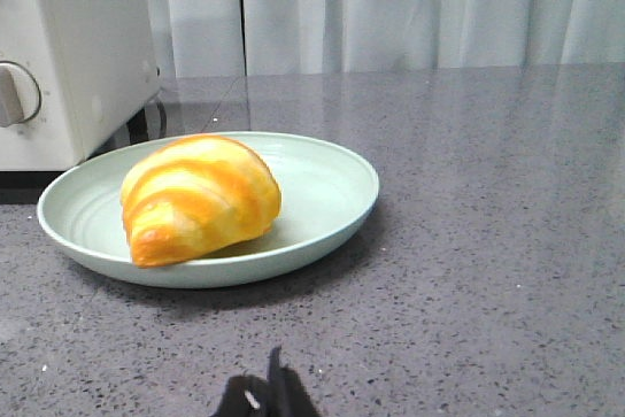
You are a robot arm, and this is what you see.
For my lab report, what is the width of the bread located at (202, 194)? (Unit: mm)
76mm

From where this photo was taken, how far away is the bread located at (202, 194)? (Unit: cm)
25.7cm

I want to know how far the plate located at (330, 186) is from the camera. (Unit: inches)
14.3in

